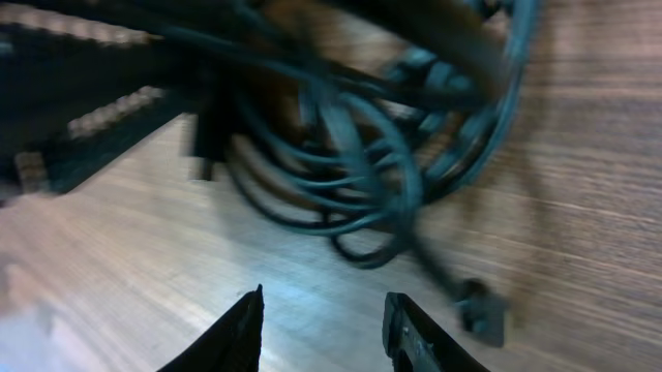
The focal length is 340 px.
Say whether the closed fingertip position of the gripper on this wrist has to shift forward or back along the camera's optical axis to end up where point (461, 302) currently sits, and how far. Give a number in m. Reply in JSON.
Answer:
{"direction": "forward", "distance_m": 0.025}

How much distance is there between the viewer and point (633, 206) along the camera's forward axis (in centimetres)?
9.2

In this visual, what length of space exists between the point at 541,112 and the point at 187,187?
180mm

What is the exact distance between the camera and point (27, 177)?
11.4 centimetres

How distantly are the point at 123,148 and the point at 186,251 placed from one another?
0.093 meters

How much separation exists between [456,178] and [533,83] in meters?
0.037

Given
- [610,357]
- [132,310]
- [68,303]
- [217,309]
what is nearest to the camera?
[610,357]

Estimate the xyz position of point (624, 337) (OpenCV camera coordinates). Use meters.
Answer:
(0.086, 0.044, 0.096)

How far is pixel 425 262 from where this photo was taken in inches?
4.95

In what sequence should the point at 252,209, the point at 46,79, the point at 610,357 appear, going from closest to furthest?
the point at 46,79 → the point at 610,357 → the point at 252,209

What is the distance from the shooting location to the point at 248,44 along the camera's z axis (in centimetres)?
11.9

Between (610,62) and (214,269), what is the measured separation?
194 mm

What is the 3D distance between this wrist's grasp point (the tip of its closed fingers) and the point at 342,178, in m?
0.056

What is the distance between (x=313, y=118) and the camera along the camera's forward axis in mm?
142

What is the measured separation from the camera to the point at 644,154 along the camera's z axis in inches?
3.53

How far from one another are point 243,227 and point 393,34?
0.117 meters

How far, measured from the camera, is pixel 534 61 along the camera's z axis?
101mm

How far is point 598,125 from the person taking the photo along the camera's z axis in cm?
9.4

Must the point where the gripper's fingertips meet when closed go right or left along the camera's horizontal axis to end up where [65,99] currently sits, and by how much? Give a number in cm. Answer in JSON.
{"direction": "left", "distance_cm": 6.1}

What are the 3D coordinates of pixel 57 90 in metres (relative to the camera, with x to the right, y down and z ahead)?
(-0.062, -0.022, 0.076)

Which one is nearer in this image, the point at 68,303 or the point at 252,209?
the point at 252,209

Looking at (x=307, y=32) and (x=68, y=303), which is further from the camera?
(x=68, y=303)

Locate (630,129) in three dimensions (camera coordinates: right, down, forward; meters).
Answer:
(0.083, -0.015, 0.091)

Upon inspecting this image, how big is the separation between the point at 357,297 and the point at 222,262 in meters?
0.085

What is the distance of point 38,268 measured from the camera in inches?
13.93

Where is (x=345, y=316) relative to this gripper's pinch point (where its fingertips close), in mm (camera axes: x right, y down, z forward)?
(8, 23, 53)

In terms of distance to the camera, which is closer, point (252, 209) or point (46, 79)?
point (46, 79)
